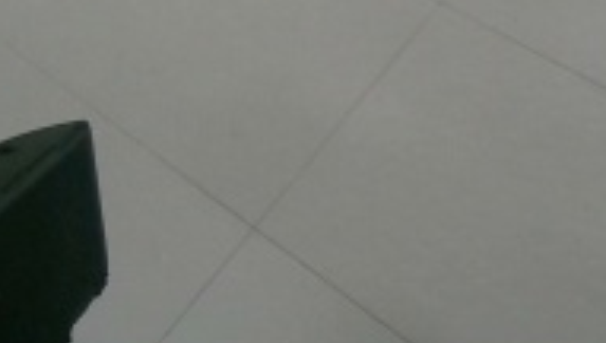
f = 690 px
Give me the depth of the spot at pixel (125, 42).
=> about 23.2 cm
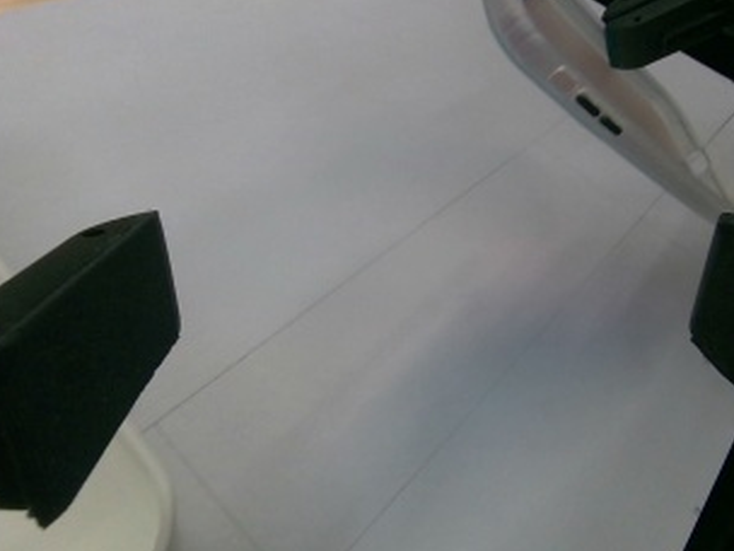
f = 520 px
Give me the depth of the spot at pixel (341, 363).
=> about 25.2 cm
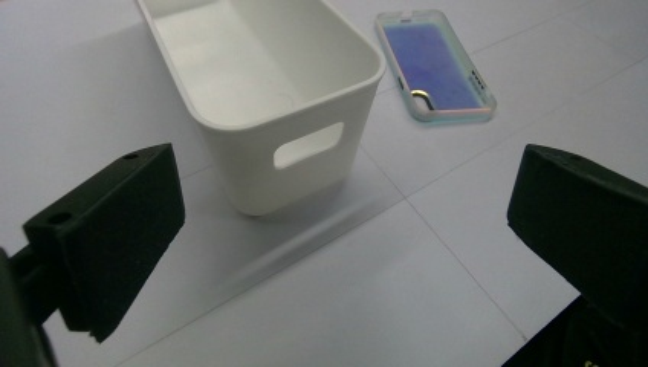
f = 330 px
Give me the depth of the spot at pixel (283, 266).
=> about 19.8 cm
